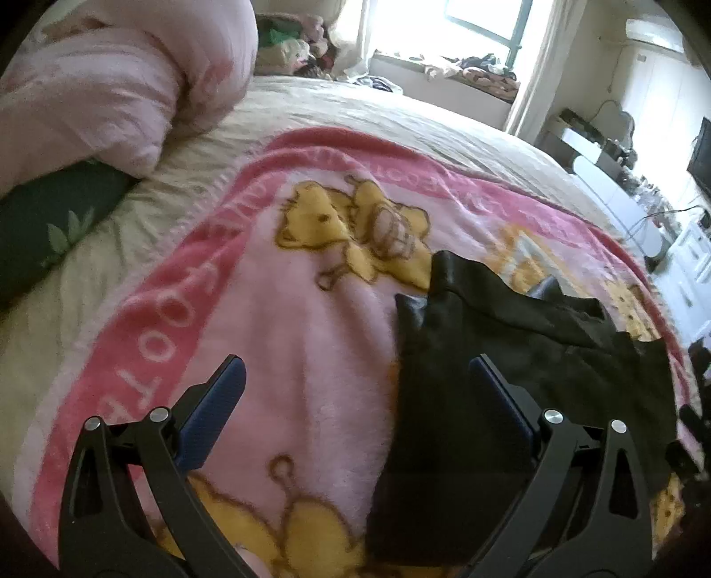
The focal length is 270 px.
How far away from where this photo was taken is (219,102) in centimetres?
44.2

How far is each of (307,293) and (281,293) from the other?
24 mm

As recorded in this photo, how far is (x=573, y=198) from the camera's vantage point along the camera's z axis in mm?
703

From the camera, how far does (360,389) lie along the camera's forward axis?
7.57 inches

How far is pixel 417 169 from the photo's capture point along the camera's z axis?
0.467m

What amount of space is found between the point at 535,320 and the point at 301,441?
21.3cm

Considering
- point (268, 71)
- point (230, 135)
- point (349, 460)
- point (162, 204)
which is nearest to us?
point (349, 460)

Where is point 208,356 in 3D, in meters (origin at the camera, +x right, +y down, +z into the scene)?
(-0.114, 0.057, 0.188)

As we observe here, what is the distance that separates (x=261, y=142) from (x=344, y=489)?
526mm

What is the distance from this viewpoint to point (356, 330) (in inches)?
8.89

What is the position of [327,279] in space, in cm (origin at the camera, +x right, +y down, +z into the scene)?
(-2.6, -0.4, 25.8)

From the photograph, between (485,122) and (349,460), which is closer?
(349,460)

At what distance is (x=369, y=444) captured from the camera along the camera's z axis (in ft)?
0.540

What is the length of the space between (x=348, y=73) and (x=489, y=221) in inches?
83.65

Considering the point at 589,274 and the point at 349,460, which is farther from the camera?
the point at 589,274

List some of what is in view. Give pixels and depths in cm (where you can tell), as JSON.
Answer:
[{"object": "rolled pink quilt", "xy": [111, 88]}, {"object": "dark green pillow", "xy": [49, 222]}, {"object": "black leather-like garment", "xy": [503, 355], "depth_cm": 17.8}]

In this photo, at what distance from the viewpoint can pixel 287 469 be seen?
0.143 meters

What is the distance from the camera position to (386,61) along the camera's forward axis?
1.864 meters
